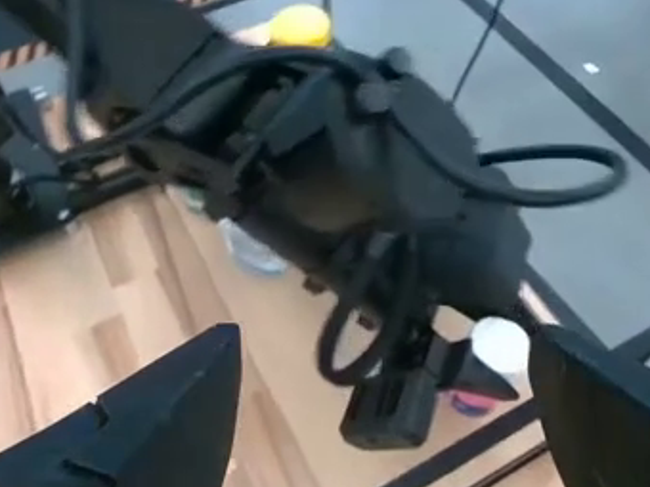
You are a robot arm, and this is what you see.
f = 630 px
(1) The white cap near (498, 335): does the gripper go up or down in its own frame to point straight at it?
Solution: Down
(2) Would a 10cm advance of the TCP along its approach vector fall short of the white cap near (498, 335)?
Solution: Yes
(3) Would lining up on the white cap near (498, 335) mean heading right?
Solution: Yes
